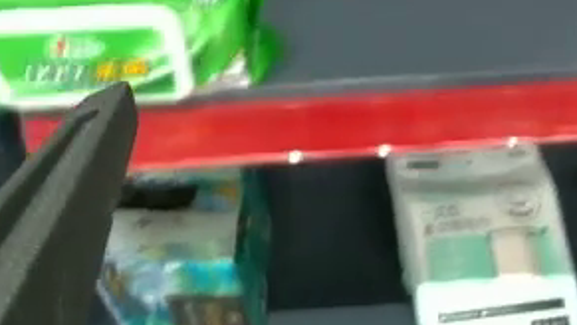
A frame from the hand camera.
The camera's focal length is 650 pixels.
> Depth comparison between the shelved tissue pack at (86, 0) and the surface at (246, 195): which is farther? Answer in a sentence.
From the camera's viewpoint, the farther of the shelved tissue pack at (86, 0) and the surface at (246, 195) is the surface at (246, 195).
